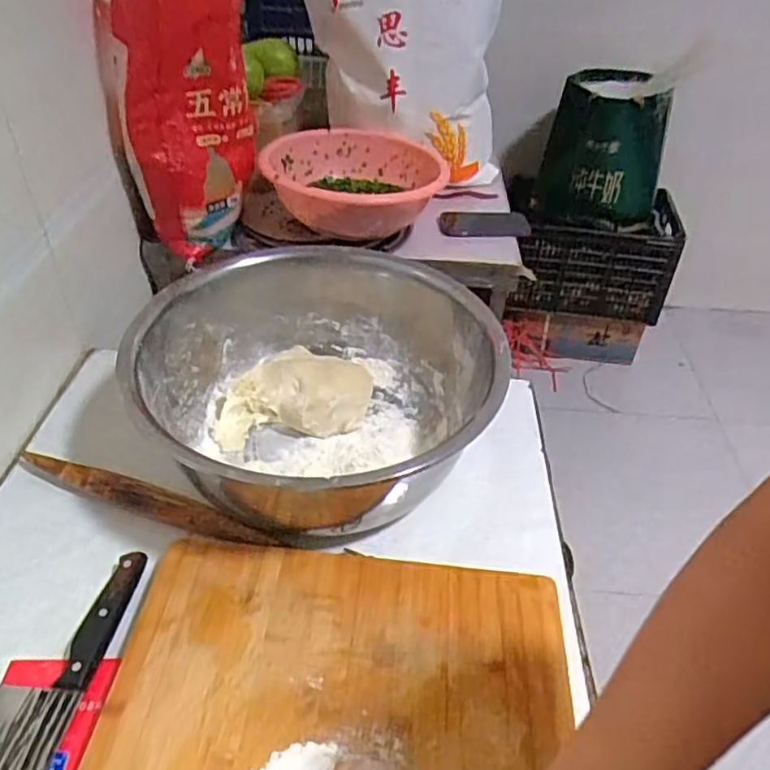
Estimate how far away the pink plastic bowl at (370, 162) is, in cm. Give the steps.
Endpoints: (259, 171), (449, 171)
Physical size ≈ 31.2 cm
Size in the image = 449 - 259 = 190 px
Focal length ≈ 640 px
Depth = focal length × physical size / size in the image = 640 × 31.2 / 190 = 105.1 cm
